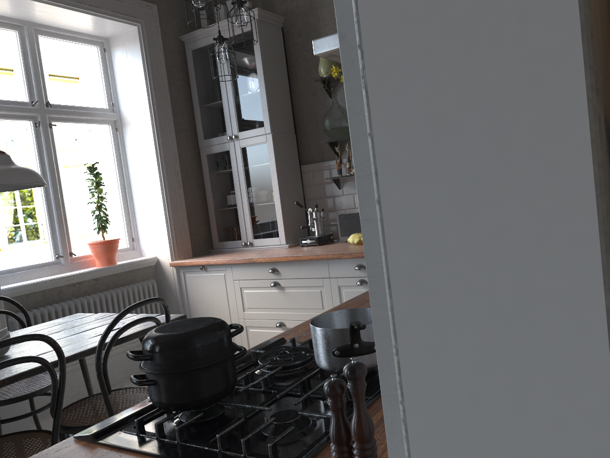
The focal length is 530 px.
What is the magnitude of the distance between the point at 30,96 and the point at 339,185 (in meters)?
2.41

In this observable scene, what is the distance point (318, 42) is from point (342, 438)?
4.43 feet

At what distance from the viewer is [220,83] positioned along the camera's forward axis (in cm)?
443

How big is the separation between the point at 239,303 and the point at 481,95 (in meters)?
3.76

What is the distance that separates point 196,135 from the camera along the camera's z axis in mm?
4710

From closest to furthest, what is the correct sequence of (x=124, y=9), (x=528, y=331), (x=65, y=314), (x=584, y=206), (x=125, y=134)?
(x=584, y=206), (x=528, y=331), (x=65, y=314), (x=124, y=9), (x=125, y=134)

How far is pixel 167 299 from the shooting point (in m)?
4.45

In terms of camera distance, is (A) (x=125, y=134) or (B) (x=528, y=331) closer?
(B) (x=528, y=331)

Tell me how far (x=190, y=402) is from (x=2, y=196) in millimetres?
7391

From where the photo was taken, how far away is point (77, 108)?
4167mm

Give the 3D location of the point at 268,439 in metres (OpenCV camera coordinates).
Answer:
(-0.10, 0.35, 0.89)

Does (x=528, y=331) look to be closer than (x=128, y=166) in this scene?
Yes

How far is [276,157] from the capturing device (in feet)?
13.9

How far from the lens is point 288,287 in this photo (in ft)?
12.4

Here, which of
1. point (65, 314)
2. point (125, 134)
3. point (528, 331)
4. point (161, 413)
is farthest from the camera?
point (125, 134)

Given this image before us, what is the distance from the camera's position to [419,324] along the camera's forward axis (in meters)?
0.45

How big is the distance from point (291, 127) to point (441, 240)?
414 cm

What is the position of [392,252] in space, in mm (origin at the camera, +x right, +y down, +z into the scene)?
(56, 20, 457)

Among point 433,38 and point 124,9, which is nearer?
point 433,38

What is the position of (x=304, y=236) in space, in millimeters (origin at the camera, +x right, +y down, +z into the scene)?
(-198, 64, 4515)

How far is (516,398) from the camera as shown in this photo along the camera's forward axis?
417mm

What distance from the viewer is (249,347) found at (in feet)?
13.2

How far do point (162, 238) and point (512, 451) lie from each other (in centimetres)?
425
